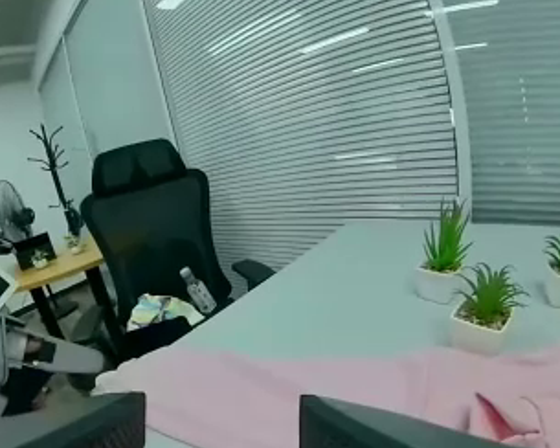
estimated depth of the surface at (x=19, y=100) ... 208.8 centimetres
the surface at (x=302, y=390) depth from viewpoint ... 23.4 centimetres
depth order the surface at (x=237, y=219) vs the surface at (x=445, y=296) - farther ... the surface at (x=237, y=219)
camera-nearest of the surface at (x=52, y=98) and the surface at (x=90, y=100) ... the surface at (x=90, y=100)
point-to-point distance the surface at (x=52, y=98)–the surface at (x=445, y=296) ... 312.6 centimetres
